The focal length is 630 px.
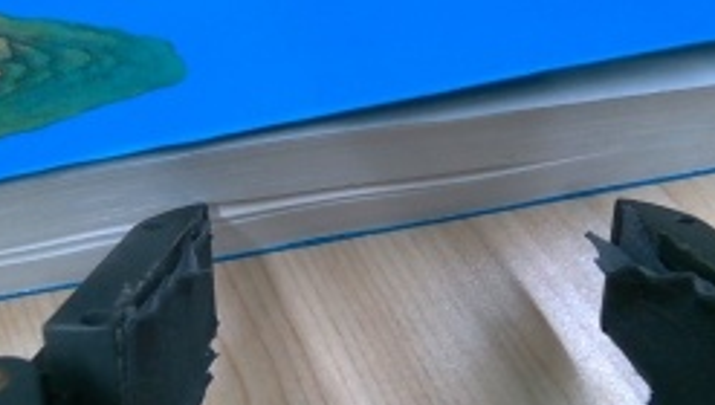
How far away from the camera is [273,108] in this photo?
85 mm

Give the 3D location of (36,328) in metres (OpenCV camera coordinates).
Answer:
(-0.057, 0.022, 0.112)

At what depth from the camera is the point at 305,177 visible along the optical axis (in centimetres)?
9.8

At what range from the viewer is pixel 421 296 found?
0.117m

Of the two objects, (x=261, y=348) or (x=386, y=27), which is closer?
(x=386, y=27)

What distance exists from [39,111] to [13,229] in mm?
20

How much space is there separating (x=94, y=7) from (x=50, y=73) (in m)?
0.014

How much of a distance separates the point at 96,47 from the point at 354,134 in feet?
0.131

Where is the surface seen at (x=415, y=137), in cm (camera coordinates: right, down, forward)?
(0.9, -1.0, 9.3)

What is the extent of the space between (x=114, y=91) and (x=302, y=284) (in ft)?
0.161

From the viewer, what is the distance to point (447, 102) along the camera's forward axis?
0.292ft

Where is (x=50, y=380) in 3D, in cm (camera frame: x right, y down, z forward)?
(-3.1, 1.8, 6.3)

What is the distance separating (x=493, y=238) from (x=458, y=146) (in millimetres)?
30

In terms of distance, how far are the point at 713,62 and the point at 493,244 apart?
48 millimetres

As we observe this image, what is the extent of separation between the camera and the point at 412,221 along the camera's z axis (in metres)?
0.121

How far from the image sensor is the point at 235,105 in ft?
0.281

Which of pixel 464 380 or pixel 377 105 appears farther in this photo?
pixel 464 380

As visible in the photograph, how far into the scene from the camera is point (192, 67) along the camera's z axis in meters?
0.089

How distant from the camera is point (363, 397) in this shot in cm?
11.0

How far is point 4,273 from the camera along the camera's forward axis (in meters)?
0.106
